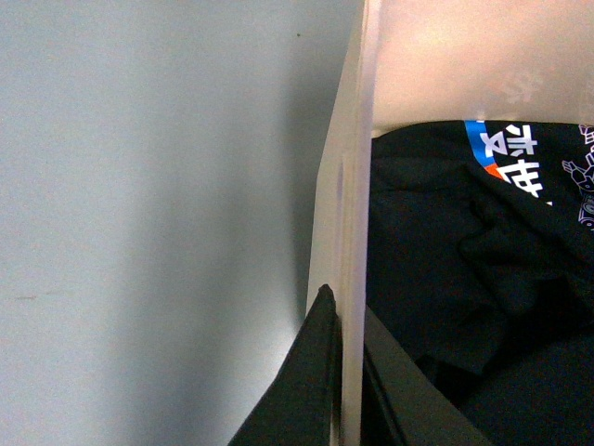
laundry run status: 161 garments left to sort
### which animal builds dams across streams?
The beaver

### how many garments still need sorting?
There are 161 garments left to sort.

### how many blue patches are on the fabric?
There is one blue patch.

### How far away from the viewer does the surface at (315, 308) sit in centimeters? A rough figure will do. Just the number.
9

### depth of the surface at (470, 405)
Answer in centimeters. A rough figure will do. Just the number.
22

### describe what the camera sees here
A close-up of a pale beige edge dividing a plain light grey surface on the left from a crumpled dark cloth with a colourful print on the right, with dark gripper parts at the bottom.

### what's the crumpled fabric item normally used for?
It looks like a piece of clothing, so it's normally worn on the body.

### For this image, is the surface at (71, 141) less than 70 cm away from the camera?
yes

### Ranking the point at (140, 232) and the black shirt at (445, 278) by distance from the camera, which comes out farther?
point at (140, 232)

